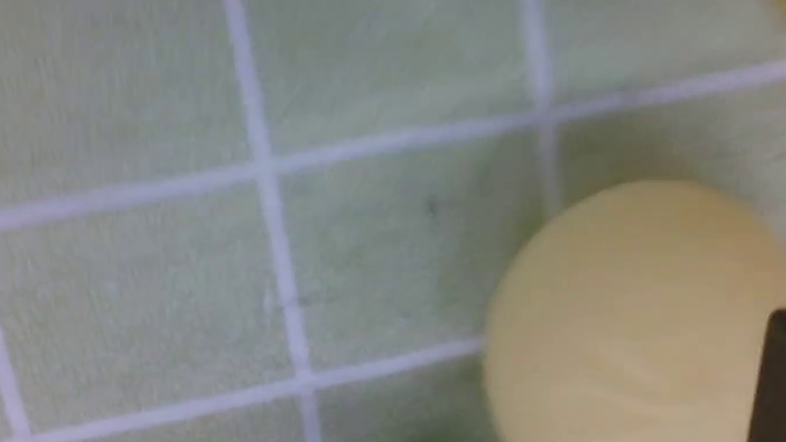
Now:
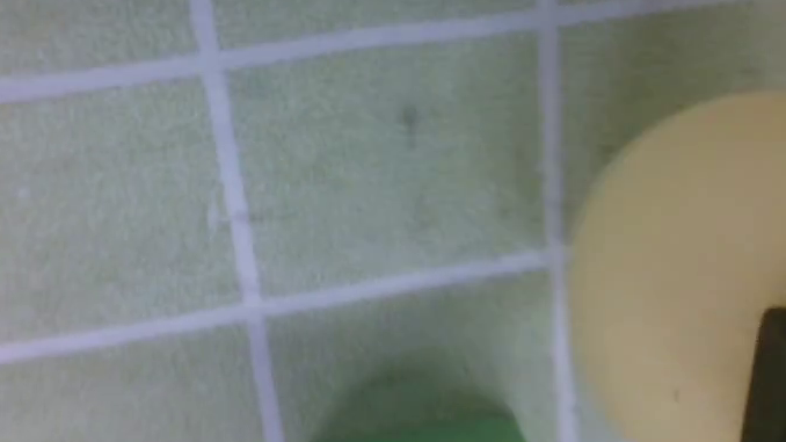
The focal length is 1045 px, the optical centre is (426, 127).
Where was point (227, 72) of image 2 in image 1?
[278, 175]
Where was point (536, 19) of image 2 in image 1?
[536, 117]
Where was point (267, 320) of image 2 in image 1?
[317, 392]
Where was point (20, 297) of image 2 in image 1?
[108, 378]
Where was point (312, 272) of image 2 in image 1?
[356, 346]
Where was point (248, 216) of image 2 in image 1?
[298, 300]
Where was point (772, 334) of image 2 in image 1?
on the gripper
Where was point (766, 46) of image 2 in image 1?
[736, 132]
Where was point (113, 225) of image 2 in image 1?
[185, 311]
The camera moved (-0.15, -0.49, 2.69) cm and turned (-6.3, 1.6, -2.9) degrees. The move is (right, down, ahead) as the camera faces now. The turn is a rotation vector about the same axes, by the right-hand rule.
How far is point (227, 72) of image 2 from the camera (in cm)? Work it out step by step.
Match in image 1: (278, 175)
Lens distortion: small
With the camera's turn undone = (278, 175) rotated by (6.3, -1.6, 2.9) degrees = (249, 52)
Disparity in x = 249 - 227 = 22 px
Pixels from centre = 249 - 426 = -177 px
Depth = (focal length * move right - pixels from centre * move ahead) / disparity = (1045 * (-0.15) - (-177) * 2.69) / 22 = (-156.75 - (-476.13)) / 22 = 319.38 / 22 = 14.5 cm
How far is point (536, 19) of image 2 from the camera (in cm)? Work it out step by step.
Match in image 1: (536, 117)
Lens distortion: small
With the camera's turn undone = (536, 117) rotated by (6.3, -1.6, 2.9) degrees = (510, 7)
Disparity in x = 510 - 536 = -26 px
Pixels from centre = 510 - 426 = 84 px
Depth = (focal length * move right - pixels from centre * move ahead) / disparity = (1045 * (-0.15) - 84 * 2.69) / (-26) = (-156.75 - 225.96) / (-26) = -382.71 / (-26) = 14.7 cm
